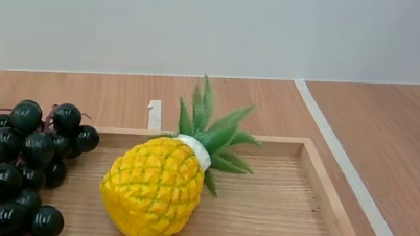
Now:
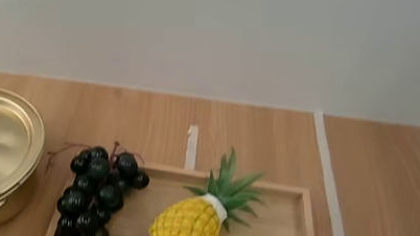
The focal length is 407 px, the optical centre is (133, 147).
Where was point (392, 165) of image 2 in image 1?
[399, 119]
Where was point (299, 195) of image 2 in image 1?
[300, 147]
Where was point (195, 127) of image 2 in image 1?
[157, 101]
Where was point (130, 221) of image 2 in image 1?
[76, 197]
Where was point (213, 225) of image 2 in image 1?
[193, 166]
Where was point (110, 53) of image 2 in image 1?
[48, 26]
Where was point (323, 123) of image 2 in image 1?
[307, 88]
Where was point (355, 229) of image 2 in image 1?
[380, 183]
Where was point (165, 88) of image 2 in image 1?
[118, 67]
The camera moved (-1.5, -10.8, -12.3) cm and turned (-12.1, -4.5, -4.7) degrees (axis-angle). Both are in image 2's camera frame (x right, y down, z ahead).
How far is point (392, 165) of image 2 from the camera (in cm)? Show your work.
Match in image 1: (399, 119)
Lens distortion: small
With the camera's turn undone = (399, 119) rotated by (12.1, 4.5, 4.7) degrees = (463, 52)
Disparity in y = 52 - 165 = -113 px
Pixels from centre = 52 - 147 = -95 px
Depth = (focal length * move down - pixels from centre * move ahead) / disparity = (407 * (-10.8) - (-95) * (-12.3)) / (-113) = (-4395.6 - 1168.5) / (-113) = -5564.1 / (-113) = 49.2 cm
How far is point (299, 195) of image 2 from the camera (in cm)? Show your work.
Match in image 1: (300, 147)
Lens distortion: small
With the camera's turn undone = (300, 147) rotated by (12.1, 4.5, 4.7) degrees = (345, 74)
Disparity in y = 74 - 195 = -121 px
Pixels from centre = 74 - 147 = -73 px
Depth = (focal length * move down - pixels from centre * move ahead) / disparity = (407 * (-10.8) - (-73) * (-12.3)) / (-121) = (-4395.6 - 897.9) / (-121) = -5293.5 / (-121) = 43.7 cm
